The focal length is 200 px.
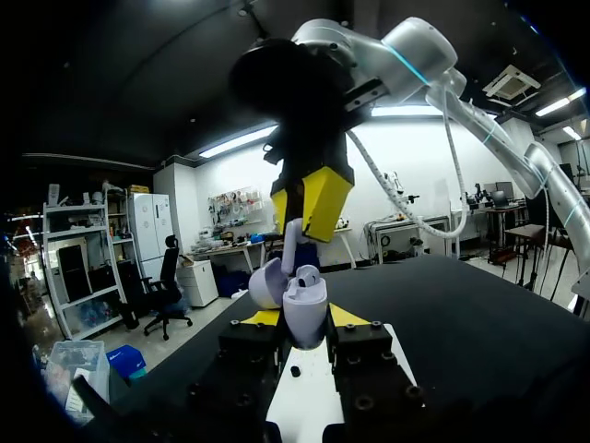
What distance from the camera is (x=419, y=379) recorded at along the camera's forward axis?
146 millimetres

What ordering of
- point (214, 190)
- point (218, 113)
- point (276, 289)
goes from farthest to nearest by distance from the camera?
1. point (214, 190)
2. point (218, 113)
3. point (276, 289)

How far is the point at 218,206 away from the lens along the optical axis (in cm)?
341.0

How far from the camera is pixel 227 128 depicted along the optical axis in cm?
287.0

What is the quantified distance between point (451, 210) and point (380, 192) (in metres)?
1.189

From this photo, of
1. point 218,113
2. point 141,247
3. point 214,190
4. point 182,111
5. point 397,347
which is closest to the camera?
point 397,347

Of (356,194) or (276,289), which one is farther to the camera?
(356,194)

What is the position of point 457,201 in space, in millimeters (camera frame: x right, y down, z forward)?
(2530, -520, 2569)

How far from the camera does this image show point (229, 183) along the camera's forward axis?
11.133ft

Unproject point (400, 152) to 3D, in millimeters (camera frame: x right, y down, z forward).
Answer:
(1521, -1316, 2778)

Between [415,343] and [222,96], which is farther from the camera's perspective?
[222,96]

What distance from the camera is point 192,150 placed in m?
2.988

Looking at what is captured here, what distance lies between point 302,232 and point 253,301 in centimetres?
47.0

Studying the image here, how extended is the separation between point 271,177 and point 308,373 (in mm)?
3316

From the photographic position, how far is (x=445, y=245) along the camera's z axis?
2071mm

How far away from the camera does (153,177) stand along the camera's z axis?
9.935 ft

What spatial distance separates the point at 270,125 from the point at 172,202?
2.234 m

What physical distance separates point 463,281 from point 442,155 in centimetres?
335.3

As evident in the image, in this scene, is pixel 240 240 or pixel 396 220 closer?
pixel 396 220

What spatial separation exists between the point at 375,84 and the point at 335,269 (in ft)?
10.035

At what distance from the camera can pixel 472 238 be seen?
2.676 metres

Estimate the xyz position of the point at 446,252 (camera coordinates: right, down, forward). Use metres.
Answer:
(1.795, 0.262, 2.065)

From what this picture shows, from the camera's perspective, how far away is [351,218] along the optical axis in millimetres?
3015
